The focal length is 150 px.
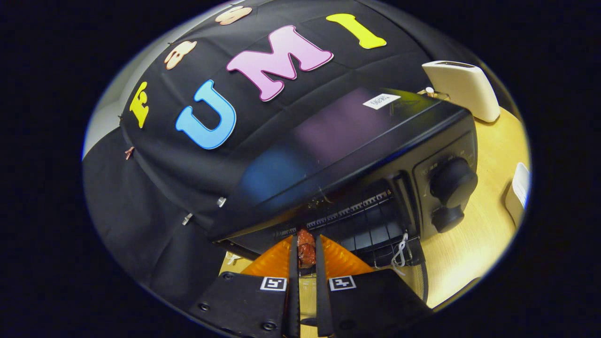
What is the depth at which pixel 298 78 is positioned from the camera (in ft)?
1.546

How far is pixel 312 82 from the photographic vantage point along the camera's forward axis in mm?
481

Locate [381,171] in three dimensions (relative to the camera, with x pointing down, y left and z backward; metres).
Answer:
(-0.003, -0.044, -0.081)

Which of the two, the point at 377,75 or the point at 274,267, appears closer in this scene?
the point at 274,267

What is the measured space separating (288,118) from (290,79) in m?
0.185

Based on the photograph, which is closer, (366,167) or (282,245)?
(366,167)

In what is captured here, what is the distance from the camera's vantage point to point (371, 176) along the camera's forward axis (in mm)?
84

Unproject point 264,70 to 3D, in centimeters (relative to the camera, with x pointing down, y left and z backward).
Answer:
(-46.3, 15.6, -44.5)

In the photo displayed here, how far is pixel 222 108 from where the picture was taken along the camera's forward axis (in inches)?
21.06

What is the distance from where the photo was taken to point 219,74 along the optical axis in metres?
0.432

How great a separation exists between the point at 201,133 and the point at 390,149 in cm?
78.4

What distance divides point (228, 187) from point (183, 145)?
0.383 meters

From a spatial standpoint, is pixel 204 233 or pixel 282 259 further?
pixel 204 233

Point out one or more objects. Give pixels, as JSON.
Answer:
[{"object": "wire rack", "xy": [375, 234]}, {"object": "cream-coloured appliance", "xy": [465, 89]}]

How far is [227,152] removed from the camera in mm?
662

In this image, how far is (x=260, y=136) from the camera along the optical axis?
620 mm

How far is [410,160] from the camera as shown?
2.94 inches

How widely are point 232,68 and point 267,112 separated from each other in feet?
0.957
